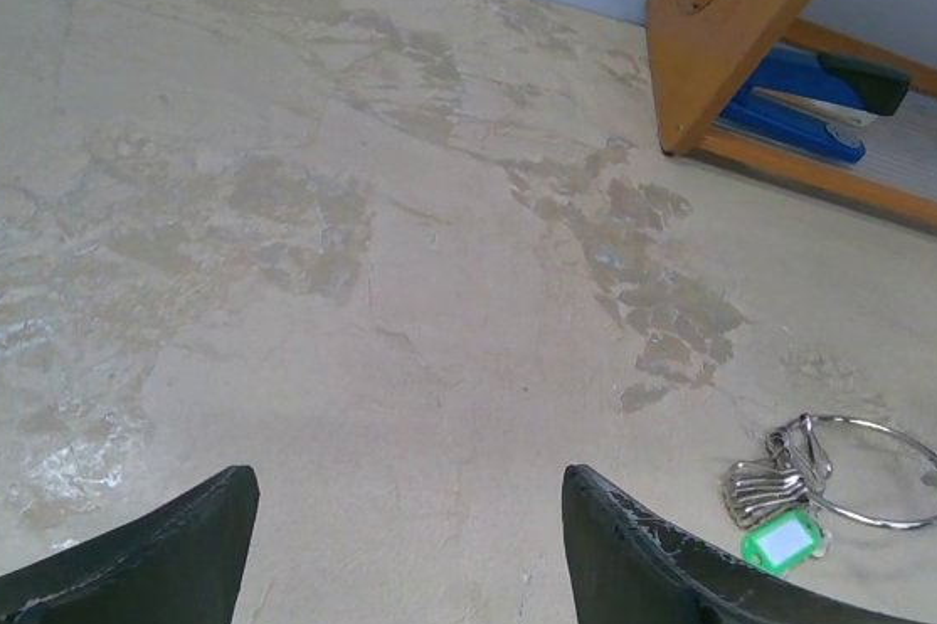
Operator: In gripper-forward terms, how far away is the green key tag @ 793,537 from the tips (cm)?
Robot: 7.2
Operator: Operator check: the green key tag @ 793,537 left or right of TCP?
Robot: right
